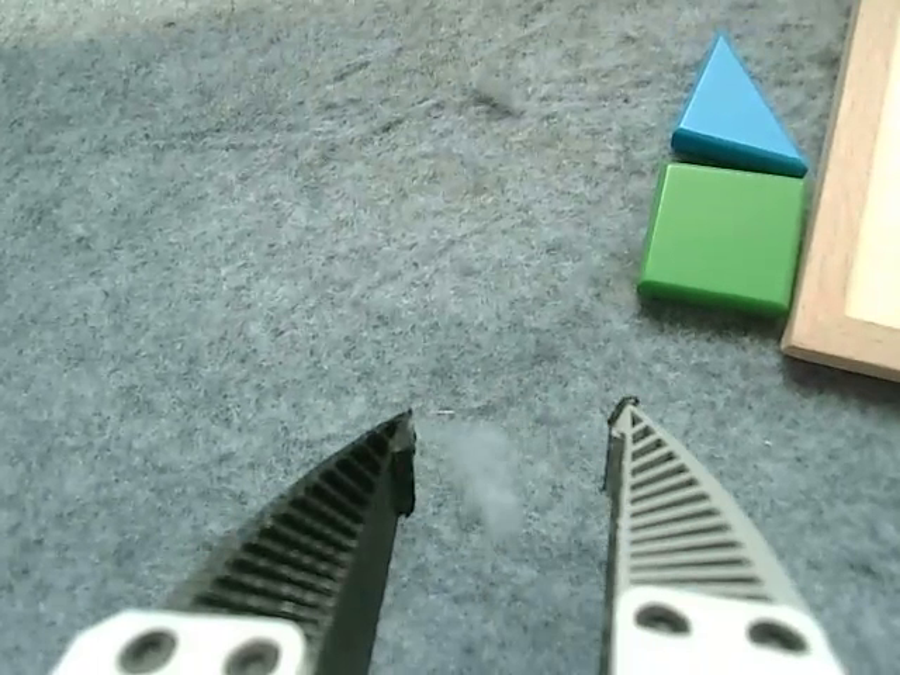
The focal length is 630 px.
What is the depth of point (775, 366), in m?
0.15
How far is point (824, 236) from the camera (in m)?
0.15
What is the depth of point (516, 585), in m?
0.15
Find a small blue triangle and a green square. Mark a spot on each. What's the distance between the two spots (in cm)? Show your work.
Small blue triangle: at (729, 127), depth ≈ 16.4 cm
Green square: at (726, 228), depth ≈ 15.7 cm
Offset across the image ≈ 2.8 cm
Depth offset = 16.4 - 15.7 = 0.7 cm
Distance = √(offset across the image² + depth offset²) = √(2.8² + 0.7²) = 2.9 cm
